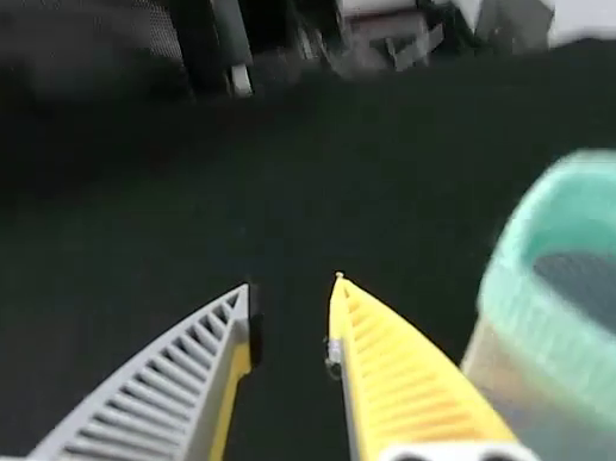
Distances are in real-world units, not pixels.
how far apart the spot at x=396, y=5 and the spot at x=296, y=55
15.1 inches.
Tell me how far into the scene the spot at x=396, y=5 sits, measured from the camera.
72.3 inches.
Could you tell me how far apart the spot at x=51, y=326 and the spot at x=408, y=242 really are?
8.4 inches.
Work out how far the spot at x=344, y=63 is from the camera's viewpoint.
69.4 inches.
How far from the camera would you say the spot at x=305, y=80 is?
17.0 inches.
